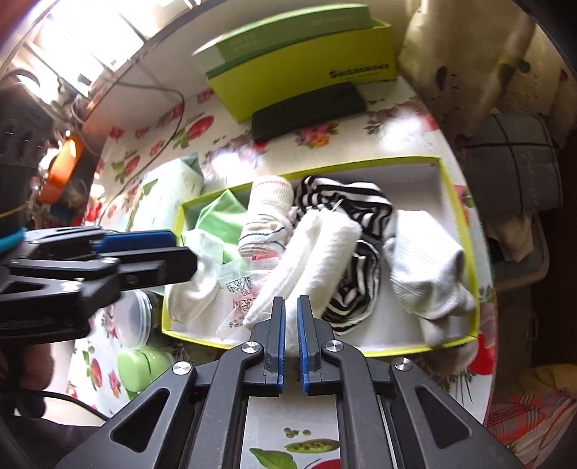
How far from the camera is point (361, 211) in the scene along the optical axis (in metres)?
0.167

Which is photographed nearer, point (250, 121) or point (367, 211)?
point (367, 211)

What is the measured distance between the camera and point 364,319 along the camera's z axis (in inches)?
6.41

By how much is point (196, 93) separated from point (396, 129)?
473mm

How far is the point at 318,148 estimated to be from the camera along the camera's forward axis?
0.242 meters

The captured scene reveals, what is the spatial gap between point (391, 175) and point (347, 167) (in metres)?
0.043

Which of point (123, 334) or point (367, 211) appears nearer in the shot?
point (367, 211)

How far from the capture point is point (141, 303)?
0.611 ft

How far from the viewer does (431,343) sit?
0.112 m

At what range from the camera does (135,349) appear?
0.175m

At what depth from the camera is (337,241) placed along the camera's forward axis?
0.460 feet

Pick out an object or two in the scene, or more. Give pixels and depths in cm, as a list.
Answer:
- green round container [141,367]: 16.8 cm
- folded white cloth [317,245]: 14.7 cm

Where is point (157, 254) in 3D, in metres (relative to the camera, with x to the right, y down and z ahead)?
(-0.065, 0.005, 0.097)

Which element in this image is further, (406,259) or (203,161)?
(203,161)

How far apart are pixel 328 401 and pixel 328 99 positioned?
0.349 m

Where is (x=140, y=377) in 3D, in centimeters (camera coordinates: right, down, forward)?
(-15.3, 13.7, 16.1)

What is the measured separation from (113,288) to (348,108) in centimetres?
29.7

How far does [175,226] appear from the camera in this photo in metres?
0.233
